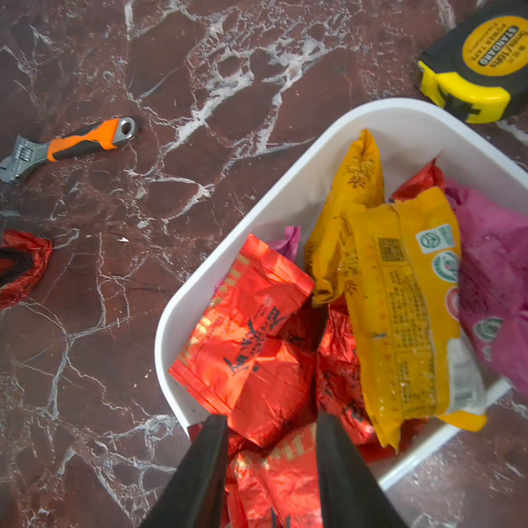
Alignment to the white storage box seen at (403, 109), two components please: lateral and vertical.
1) 8 centimeters to the left, then 8 centimeters up 2) 8 centimeters to the right, then 8 centimeters down 3) 8 centimeters to the right, then 8 centimeters up 4) 8 centimeters to the left, then 8 centimeters down
3
gripper to the crumpled red tea bag seen at (280, 466) move?? left right up down fwd back
1) 0 centimeters to the right, then 7 centimeters up, then 3 centimeters forward 2) 0 centimeters to the right, then 7 centimeters down, then 3 centimeters forward
2
tool tip to the yellow tape measure seen at (494, 59), in tool frame
1) 15 centimeters to the left, then 11 centimeters up, then 17 centimeters forward 2) 15 centimeters to the right, then 11 centimeters down, then 17 centimeters forward 3) 15 centimeters to the right, then 11 centimeters up, then 17 centimeters forward 4) 15 centimeters to the left, then 11 centimeters down, then 17 centimeters forward
3
How far away along the pointing direction is the white storage box seen at (403, 109) from the gripper fingertips?
1) 14 centimeters 2) 3 centimeters 3) 27 centimeters 4) 7 centimeters
1
